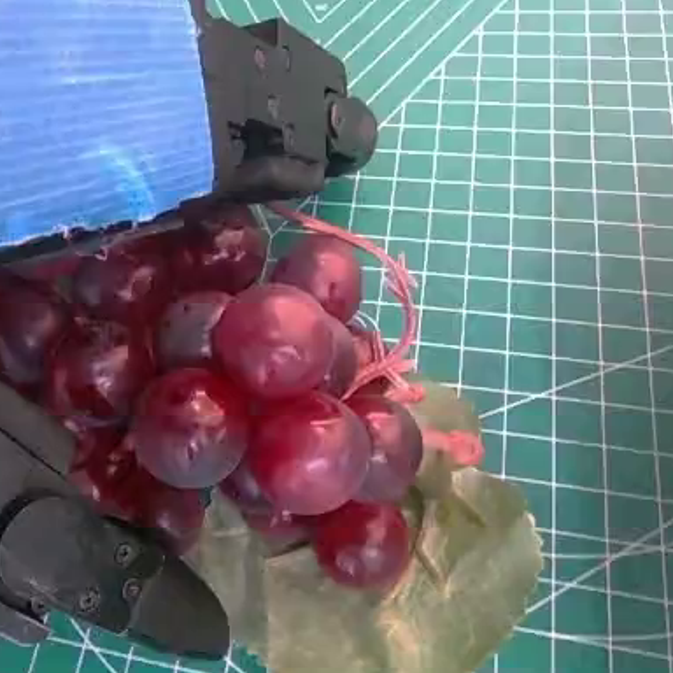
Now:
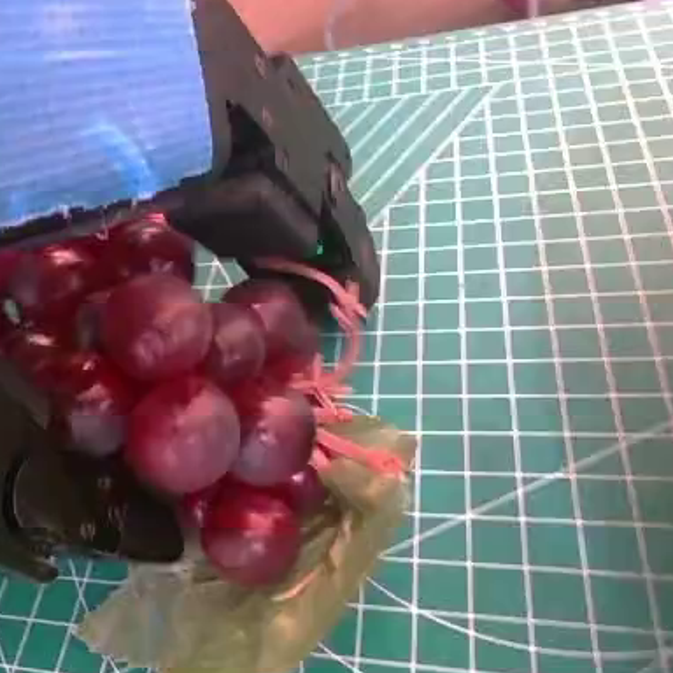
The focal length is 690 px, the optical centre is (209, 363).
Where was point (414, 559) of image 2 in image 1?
hidden
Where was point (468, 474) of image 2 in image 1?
[461, 386]
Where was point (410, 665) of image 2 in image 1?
hidden
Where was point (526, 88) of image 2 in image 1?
out of view
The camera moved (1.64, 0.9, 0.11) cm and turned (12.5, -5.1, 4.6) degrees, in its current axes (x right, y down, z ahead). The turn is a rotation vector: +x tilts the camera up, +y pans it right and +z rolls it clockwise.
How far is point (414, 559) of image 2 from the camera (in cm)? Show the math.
Match in image 1: hidden, so can't triangulate
Depth by eye: about 12.6 cm
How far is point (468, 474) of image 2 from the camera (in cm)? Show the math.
Match in image 1: (461, 386)
Lens distortion: small
With the camera's turn undone = (461, 386) rotated by (-12.5, 5.1, -4.6) degrees = (549, 519)
Disparity in x = 549 - 468 = 81 px
Pixels from centre = 549 - 209 = 340 px
Depth = (focal length * move right - pixels from centre * move ahead) / disparity = (690 * 1.64 - 340 * 0.11) / 81 = (1131.6 - 37.4) / 81 = 1094.2 / 81 = 13.5 cm
